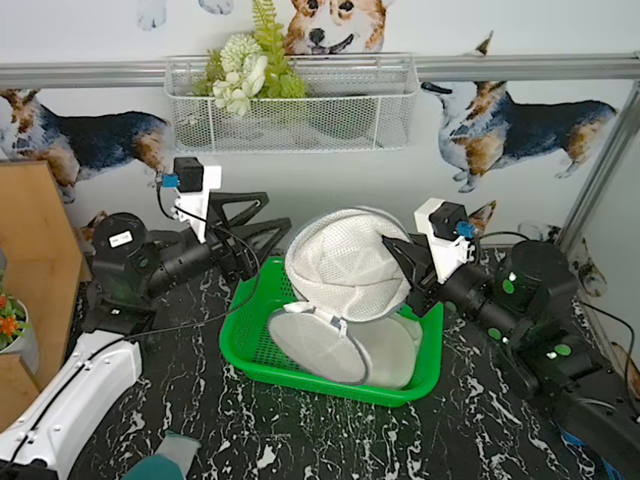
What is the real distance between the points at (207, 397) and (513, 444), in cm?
53.3
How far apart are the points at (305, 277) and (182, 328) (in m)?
0.494
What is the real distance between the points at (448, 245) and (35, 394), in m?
0.646
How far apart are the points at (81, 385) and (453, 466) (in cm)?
64.6
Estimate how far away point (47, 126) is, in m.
1.033
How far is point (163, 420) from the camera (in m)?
0.982
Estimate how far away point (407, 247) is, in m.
0.671
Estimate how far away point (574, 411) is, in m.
0.539
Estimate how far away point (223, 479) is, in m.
0.916
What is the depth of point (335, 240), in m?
0.662
